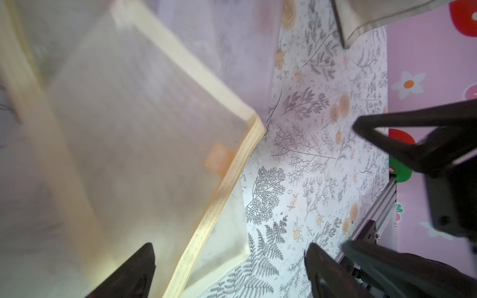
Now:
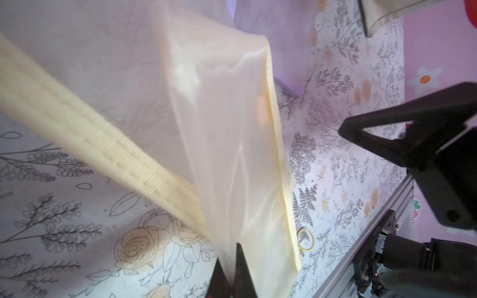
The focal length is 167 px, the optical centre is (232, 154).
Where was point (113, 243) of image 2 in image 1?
out of view
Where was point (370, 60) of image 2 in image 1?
[348, 72]
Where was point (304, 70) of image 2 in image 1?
[269, 97]
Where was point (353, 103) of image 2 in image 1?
[329, 122]
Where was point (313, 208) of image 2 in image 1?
[283, 241]
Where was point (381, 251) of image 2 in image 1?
[359, 267]
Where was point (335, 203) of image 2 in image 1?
[309, 229]
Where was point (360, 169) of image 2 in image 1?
[337, 188]
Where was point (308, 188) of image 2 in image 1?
[276, 222]
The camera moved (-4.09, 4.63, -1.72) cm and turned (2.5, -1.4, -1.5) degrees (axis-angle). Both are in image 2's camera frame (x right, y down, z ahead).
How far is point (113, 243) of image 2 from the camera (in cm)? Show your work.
Match in image 1: out of view, so can't triangulate
Depth ≈ 10.4 cm
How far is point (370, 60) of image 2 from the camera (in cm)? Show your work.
Match in image 1: (348, 72)
Lens distortion: small, but non-square pixels can throw off triangulation
Depth ≈ 30.1 cm
